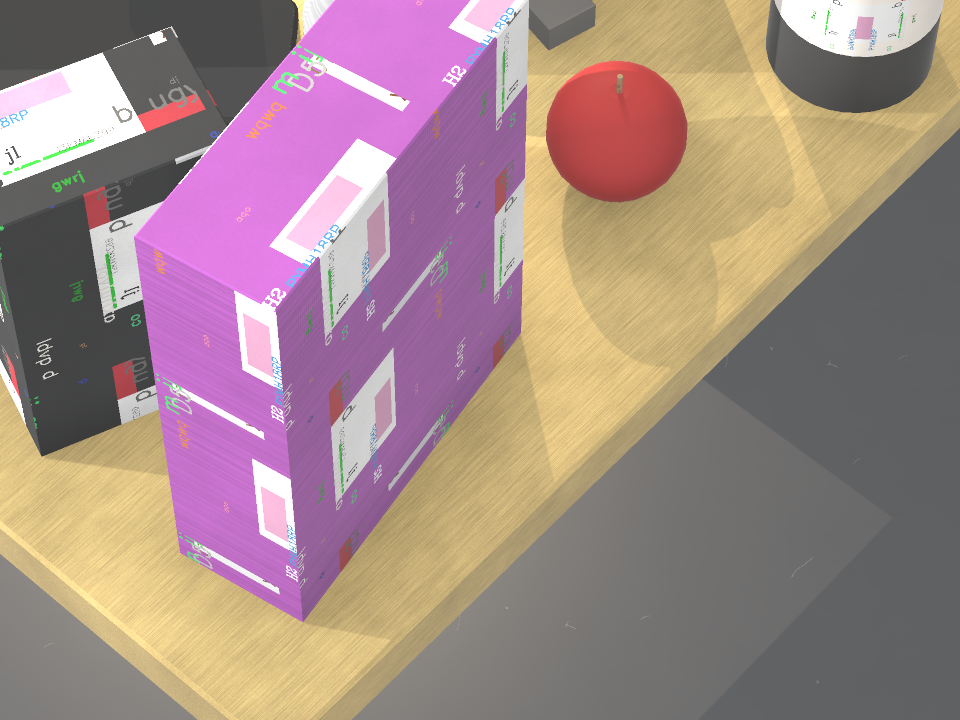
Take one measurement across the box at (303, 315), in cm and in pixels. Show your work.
True size: about 23.8 cm
Endpoints: (171, 492), (528, 17)
Size in the image = sqrt((528 - 171)^2 + (492 - 17)^2) = 594 px
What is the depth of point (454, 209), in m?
1.25
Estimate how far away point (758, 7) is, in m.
1.50
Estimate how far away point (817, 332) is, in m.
2.30
